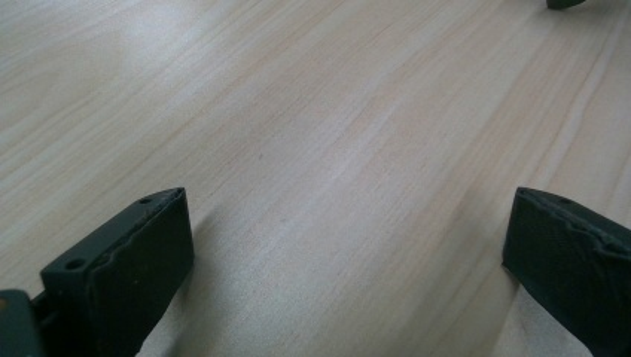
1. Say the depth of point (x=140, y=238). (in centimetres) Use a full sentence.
The distance from the camera to point (x=140, y=238) is 6.8 cm.
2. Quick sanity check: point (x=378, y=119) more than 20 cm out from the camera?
no
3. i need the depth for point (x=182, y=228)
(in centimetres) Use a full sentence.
From the viewpoint of this photo, point (x=182, y=228) is 8.4 cm away.
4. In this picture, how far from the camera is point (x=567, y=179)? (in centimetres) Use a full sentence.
Point (x=567, y=179) lies at roughly 11.0 cm from the camera.
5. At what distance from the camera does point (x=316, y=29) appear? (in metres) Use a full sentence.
In this image, the depth of point (x=316, y=29) is roughly 0.144 m.
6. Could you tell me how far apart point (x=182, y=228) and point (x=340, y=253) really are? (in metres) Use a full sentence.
Point (x=182, y=228) and point (x=340, y=253) sit about 0.046 m from each other.
